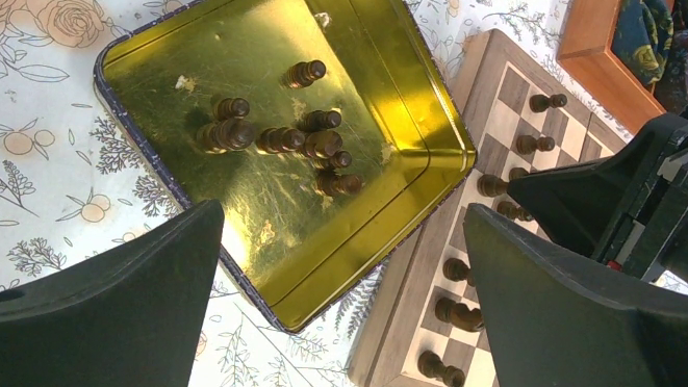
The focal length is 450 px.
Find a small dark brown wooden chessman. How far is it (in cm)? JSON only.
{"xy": [541, 102], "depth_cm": 36.7}
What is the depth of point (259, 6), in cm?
27.4
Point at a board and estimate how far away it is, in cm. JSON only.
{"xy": [501, 77], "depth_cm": 35.7}
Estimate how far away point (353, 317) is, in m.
0.311
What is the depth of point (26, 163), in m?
0.217
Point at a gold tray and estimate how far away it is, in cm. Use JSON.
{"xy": [314, 9], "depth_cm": 29.2}
